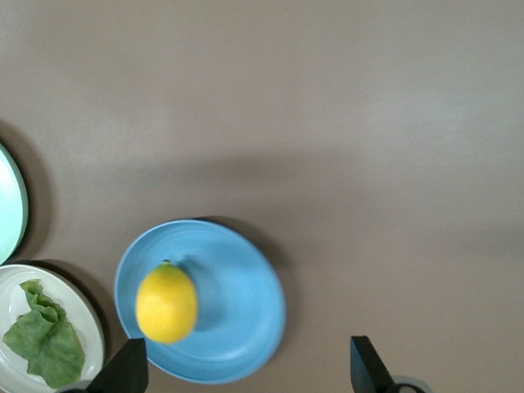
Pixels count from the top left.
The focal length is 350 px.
how much further does the gripper need to advance to be level with the lemon
Report lengths in m.
Approximately 0.177 metres.

Robot, how far forward along the gripper's pointing direction is the blue plate at <236, 337> from your fingertips, in m?
About 0.227 metres.

How far ahead of the fingertips, along the gripper's axis, is the lettuce, in m?
Still 0.258 metres.

Would you say the blue plate at <236, 337> is left or right of the gripper?
left

Is the lemon to the gripper's left or to its right?
Should be left.

